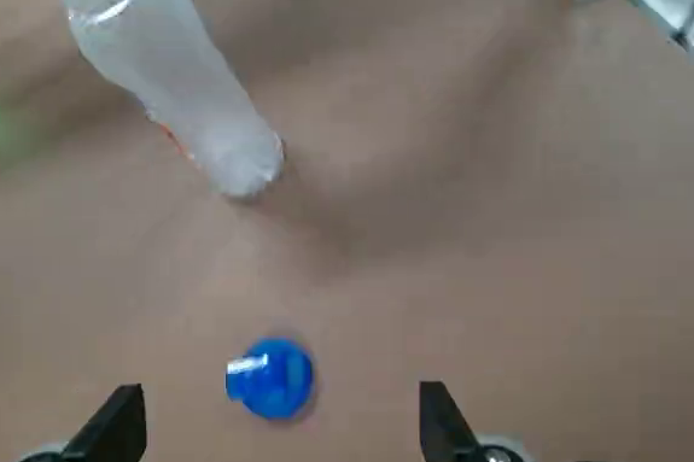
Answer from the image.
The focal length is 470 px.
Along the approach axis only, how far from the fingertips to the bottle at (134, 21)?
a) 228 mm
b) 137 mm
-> b)
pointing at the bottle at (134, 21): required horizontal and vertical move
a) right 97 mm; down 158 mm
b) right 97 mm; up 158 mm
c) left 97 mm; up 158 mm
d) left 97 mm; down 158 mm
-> c)
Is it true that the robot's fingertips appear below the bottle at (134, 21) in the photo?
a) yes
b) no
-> a)
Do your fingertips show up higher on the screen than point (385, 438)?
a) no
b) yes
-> b)
